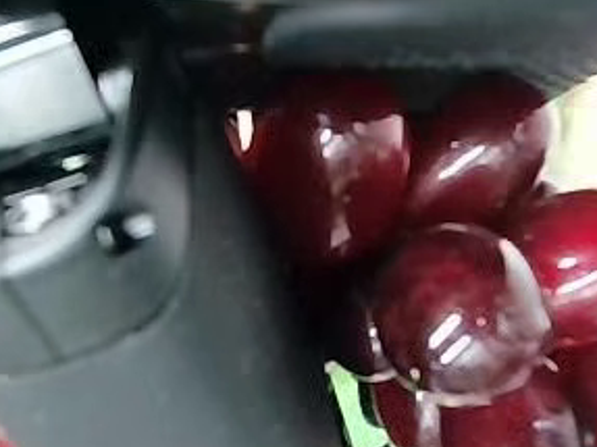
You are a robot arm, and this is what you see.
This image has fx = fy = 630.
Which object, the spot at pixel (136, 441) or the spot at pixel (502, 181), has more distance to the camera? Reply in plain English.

That would be the spot at pixel (502, 181).

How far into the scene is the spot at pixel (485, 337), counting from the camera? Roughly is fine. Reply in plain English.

Approximately 3 inches.

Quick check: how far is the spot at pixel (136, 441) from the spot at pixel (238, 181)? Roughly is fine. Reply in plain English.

Around 1 inch, point to point.

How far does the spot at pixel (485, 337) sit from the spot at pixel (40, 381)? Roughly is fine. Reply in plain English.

roughly 2 inches

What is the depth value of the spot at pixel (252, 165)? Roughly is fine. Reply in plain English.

It's about 3 inches away.

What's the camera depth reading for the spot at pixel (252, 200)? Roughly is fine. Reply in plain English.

Somewhere near 3 inches.

